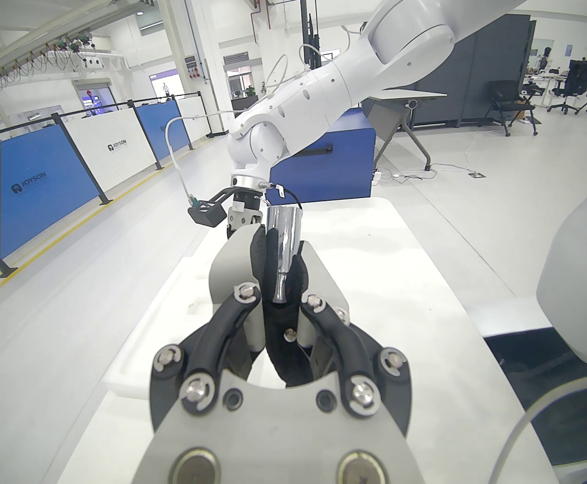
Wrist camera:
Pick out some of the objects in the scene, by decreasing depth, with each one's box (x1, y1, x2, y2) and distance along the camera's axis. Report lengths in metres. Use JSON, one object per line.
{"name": "white barrier panel", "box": [176, 96, 210, 141], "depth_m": 5.445}
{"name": "blue barrier panel", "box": [136, 100, 189, 160], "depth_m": 4.016}
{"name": "white barrier panel", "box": [66, 109, 156, 191], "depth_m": 3.198}
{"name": "black chair", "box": [478, 81, 538, 137], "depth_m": 3.065}
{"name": "dark gray partition", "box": [404, 14, 536, 126], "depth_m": 2.893}
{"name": "blue metal cabinet", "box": [267, 108, 376, 204], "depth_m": 0.760}

